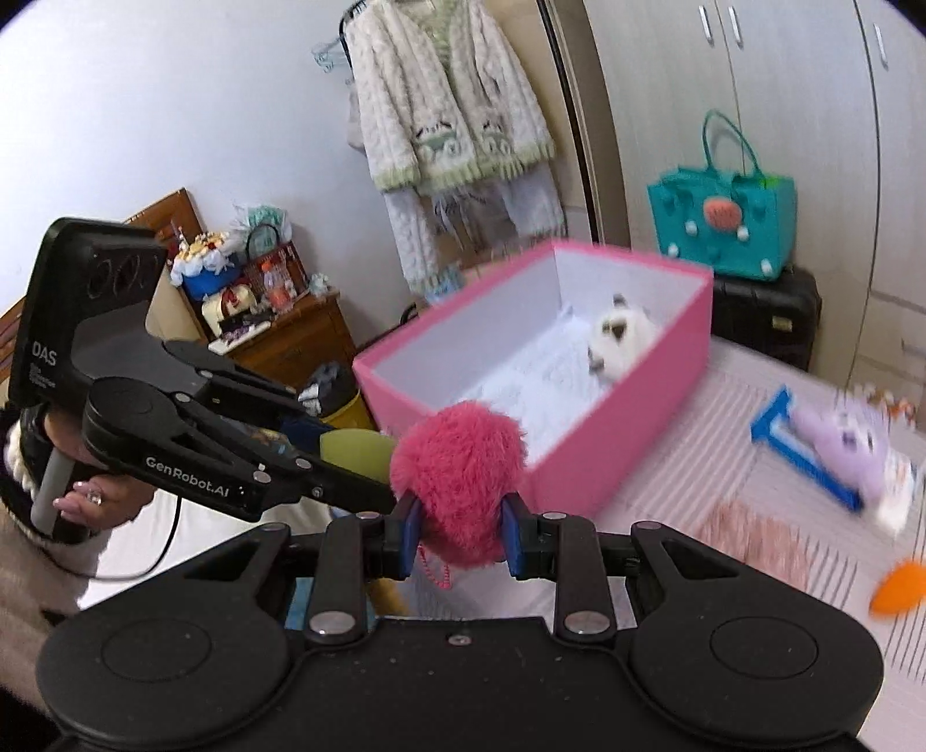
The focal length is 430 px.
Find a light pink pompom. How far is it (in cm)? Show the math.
Pixel: (464, 455)
Endpoints: (435, 552), (472, 402)
Size in the image = √((472 - 435)² + (552 - 402)²) = 154 px
Physical size ≈ 5.2 cm
Distance = focal length × physical size / size in the image = 430 × 5.2 / 154 = 14.5 cm
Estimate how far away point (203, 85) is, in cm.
102.5
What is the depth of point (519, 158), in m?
1.134
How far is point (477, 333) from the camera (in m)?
0.451
